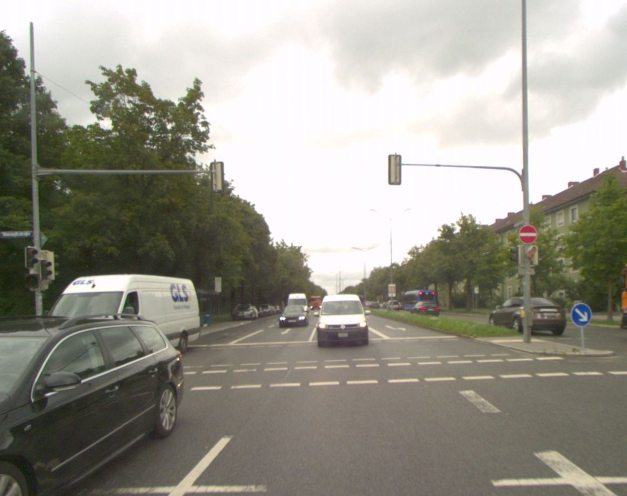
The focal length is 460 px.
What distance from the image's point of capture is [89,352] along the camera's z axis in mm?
4339

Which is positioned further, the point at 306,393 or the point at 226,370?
the point at 226,370

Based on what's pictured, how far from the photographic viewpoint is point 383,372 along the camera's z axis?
32.8 ft

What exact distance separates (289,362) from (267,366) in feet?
2.82

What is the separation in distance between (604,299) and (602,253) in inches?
518

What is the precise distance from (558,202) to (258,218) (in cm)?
3863

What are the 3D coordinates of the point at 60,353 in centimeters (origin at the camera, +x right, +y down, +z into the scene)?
(-211, 90, 391)

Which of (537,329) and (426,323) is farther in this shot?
(426,323)

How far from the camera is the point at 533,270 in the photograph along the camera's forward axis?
36690 mm

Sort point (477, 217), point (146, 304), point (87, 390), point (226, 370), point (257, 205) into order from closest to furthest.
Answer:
point (87, 390) < point (226, 370) < point (146, 304) < point (477, 217) < point (257, 205)

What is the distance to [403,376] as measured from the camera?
30.9ft

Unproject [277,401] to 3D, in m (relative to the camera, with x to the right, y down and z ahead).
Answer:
(-0.57, 2.60, 7.50)

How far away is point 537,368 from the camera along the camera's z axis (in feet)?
32.3

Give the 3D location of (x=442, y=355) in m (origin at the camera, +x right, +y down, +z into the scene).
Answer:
(3.72, 3.06, 12.51)

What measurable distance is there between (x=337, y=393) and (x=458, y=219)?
51.7 metres

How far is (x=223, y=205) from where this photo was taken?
1291 inches

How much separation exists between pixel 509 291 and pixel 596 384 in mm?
68376

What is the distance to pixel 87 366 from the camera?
166 inches

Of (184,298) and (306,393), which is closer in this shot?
(306,393)

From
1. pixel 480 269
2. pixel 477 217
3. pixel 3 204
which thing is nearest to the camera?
pixel 3 204

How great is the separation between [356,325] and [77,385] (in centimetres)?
1208

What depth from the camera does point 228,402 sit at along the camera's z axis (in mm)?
7632

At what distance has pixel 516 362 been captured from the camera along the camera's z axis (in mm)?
10746
